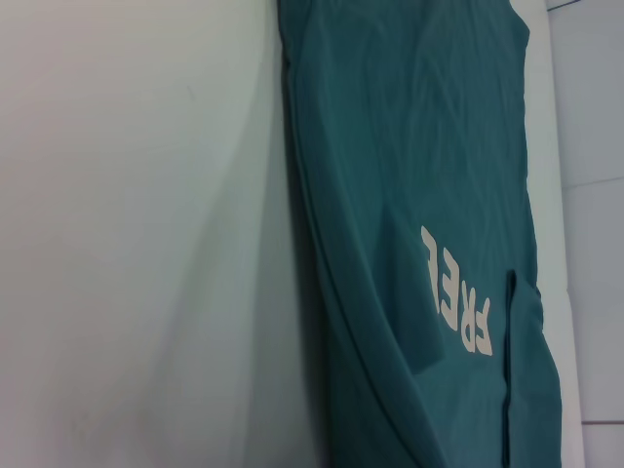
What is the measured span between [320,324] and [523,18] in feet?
2.61

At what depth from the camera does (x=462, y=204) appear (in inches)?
18.25

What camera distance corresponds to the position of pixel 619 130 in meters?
1.00

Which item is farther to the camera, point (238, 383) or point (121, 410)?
point (238, 383)

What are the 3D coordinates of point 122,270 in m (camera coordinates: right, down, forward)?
(-0.051, 0.009, 0.166)

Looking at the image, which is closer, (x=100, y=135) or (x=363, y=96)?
(x=100, y=135)

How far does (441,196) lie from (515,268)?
21.2cm

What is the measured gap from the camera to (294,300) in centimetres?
24.0

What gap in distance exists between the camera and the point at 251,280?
0.22 m

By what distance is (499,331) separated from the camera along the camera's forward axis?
1.685 feet

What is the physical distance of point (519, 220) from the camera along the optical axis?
637 mm

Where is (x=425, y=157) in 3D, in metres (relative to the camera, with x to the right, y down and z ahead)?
(0.081, -0.055, 0.404)

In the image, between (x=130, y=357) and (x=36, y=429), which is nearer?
(x=36, y=429)

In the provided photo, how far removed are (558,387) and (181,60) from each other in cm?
55.8

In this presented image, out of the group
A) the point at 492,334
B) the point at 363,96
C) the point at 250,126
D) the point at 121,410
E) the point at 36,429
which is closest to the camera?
the point at 36,429

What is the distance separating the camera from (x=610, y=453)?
81.0 cm

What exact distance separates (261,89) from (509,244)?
1.343 ft

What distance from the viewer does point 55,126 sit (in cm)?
15.3

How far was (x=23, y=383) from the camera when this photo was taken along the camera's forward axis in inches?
5.38

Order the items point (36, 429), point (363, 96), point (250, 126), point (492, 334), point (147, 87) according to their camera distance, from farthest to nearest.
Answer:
1. point (492, 334)
2. point (363, 96)
3. point (250, 126)
4. point (147, 87)
5. point (36, 429)

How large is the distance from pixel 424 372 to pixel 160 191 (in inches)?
8.74

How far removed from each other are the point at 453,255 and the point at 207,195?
267mm

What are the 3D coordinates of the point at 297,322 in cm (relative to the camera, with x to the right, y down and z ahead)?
(-0.3, 3.4, 23.9)
